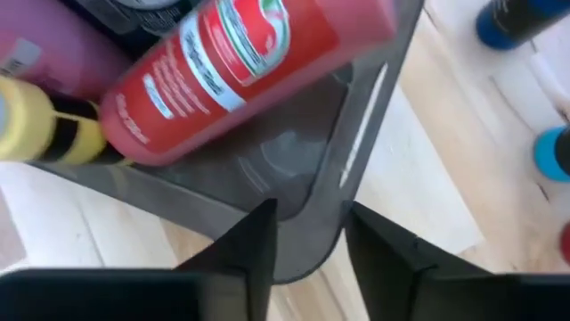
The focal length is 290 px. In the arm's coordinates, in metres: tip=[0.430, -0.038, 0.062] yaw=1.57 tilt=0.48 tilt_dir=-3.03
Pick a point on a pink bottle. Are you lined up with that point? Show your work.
Pink bottle: at (248, 49)
Where the gripper would land: (309, 205)
Error right in the picture ≈ -0.021 m
Error up in the picture ≈ 0.050 m
Picture right, in the arm's axes = (cos(yaw), sin(yaw)) = (cos(1.57), sin(1.57)) = (0.001, 1.000)
Picture up, in the arm's axes = (-sin(yaw), cos(yaw)) = (-1.000, 0.001)
Move = error right · picture right + error up · picture up = -0.021 · (0.001, 1.000) + 0.050 · (-1.000, 0.001) = (-0.050, -0.021) m
Target = tip + move = (0.430, -0.038) + (-0.050, -0.021) = (0.380, -0.059) m
Distance to move = √((-0.050)² + (-0.021)²) = 0.054 m
Lined up (within 0.02 m)? 0.054 ≥ 0.02, so no
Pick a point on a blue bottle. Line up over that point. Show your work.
Blue bottle: at (511, 19)
Where the gripper would land: (309, 205)
Error right in the picture ≈ 0.110 m
Error up in the picture ≈ 0.102 m
Picture right, in the arm's axes = (cos(yaw), sin(yaw)) = (cos(1.57), sin(1.57)) = (0.001, 1.000)
Picture up, in the arm's axes = (-sin(yaw), cos(yaw)) = (-1.000, 0.001)
Move = error right · picture right + error up · picture up = 0.110 · (0.001, 1.000) + 0.102 · (-1.000, 0.001) = (-0.102, 0.110) m
Target = tip + move = (0.430, -0.038) + (-0.102, 0.110) = (0.328, 0.072) m
Distance to move = √((-0.102)² + 0.110²) = 0.150 m
Lined up before the move (within 0.02 m)? 0.150 ≥ 0.02, so no
